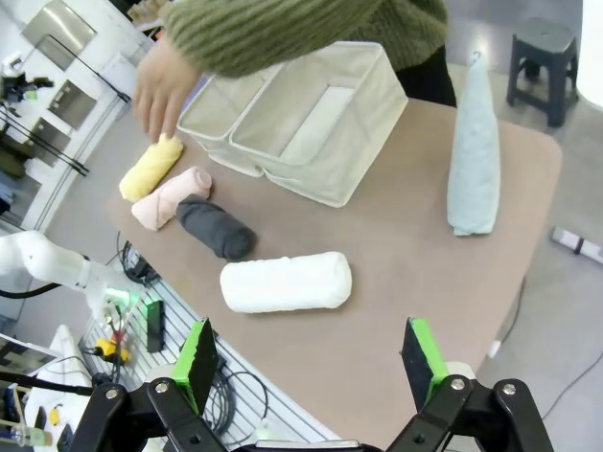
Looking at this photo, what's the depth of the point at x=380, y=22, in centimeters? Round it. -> 60 cm
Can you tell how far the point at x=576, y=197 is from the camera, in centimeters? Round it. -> 119 cm
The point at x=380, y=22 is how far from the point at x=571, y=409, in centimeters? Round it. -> 140 cm
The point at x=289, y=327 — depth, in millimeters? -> 574 mm
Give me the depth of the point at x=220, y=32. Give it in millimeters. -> 313 mm
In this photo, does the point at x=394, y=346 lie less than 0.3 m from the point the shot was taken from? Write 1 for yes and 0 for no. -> 0
